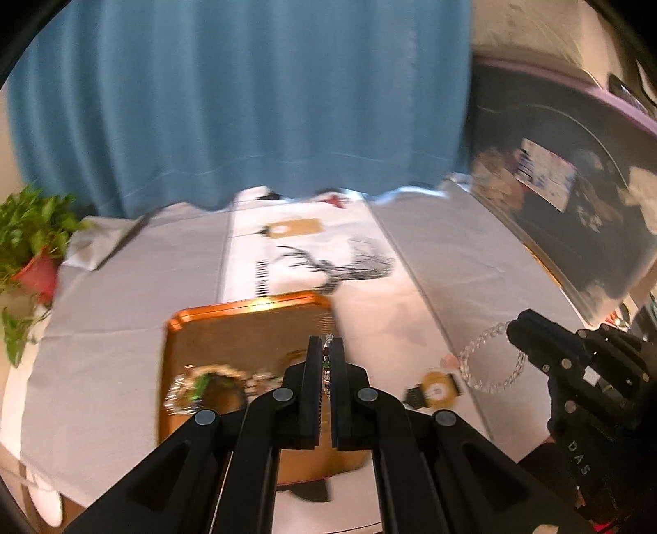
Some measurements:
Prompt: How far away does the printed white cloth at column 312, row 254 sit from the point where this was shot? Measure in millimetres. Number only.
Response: 459

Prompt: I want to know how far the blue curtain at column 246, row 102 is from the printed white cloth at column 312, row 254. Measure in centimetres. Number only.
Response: 38.5

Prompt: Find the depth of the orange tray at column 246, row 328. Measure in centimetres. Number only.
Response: 34.4

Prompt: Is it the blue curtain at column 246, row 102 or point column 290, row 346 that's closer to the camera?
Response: point column 290, row 346

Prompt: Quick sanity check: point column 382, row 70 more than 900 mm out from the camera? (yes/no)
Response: no

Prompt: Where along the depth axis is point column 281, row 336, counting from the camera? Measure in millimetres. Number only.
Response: 337

